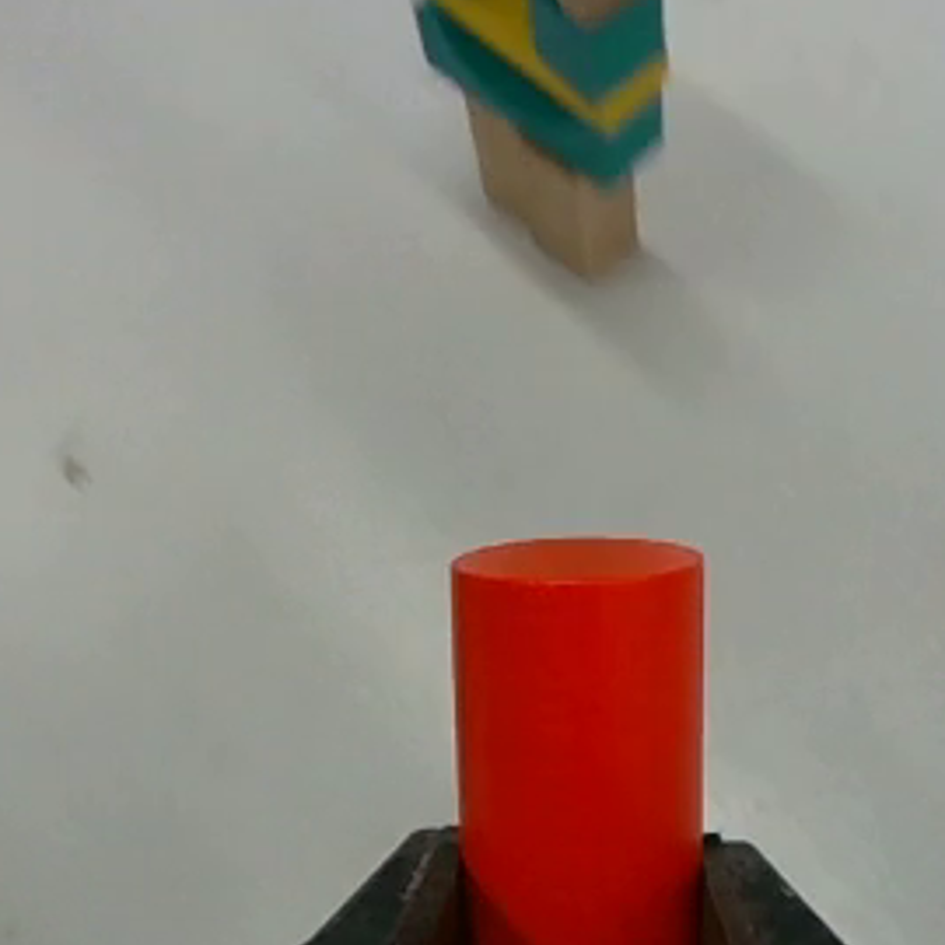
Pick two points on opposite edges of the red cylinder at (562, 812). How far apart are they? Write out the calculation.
True size ≈ 2.3 cm
Opposite edges: (460, 812), (701, 812)
Apparent size = 701 - 460 = 241 px
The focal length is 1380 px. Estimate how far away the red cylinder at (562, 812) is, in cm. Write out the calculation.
Distance = focal length · true size / apparent size = 1380 · 2.3 / 241 = 13.2 cm
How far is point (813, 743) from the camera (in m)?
0.38
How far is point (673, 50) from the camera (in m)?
0.47
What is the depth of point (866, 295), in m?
0.43
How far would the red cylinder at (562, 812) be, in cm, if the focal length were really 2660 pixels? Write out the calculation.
Distance = focal length · true size / apparent size = 2660 · 2.3 / 241 = 25.4 cm
